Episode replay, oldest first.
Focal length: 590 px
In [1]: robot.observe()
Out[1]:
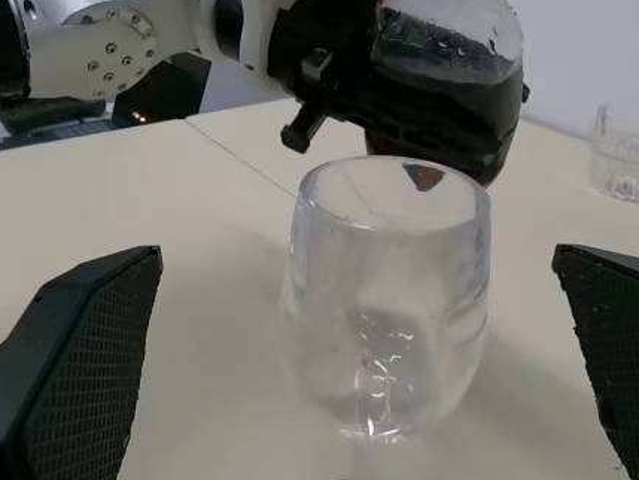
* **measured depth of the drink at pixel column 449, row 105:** 220 mm
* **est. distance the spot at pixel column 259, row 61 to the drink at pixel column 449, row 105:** 85 mm
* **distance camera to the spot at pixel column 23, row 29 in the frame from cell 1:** 244 mm
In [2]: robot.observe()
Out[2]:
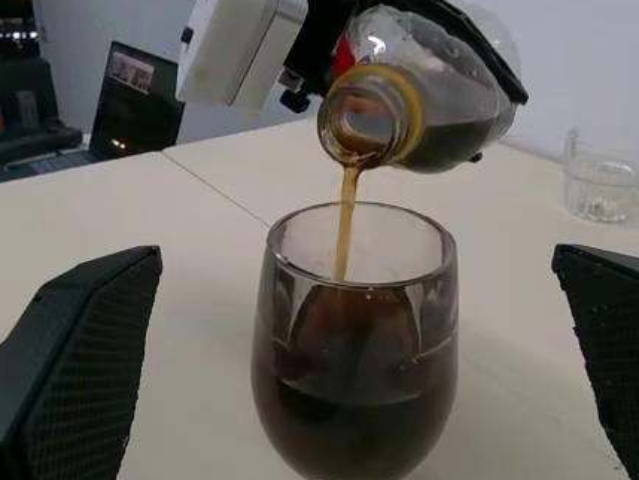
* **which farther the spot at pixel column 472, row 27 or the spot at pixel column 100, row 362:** The spot at pixel column 472, row 27
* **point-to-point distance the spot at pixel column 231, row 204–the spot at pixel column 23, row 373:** 526 mm
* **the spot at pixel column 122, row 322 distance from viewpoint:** 82 mm
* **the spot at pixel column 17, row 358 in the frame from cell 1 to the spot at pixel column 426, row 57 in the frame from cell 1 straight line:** 186 mm
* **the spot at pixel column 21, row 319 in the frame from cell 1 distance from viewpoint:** 69 mm
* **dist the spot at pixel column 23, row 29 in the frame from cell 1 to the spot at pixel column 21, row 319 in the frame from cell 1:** 222 mm
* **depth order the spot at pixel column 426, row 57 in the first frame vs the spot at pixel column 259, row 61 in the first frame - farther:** The spot at pixel column 259, row 61 in the first frame
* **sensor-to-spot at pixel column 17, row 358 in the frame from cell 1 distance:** 64 mm
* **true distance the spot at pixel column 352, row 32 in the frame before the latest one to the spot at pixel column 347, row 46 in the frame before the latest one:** 6 mm
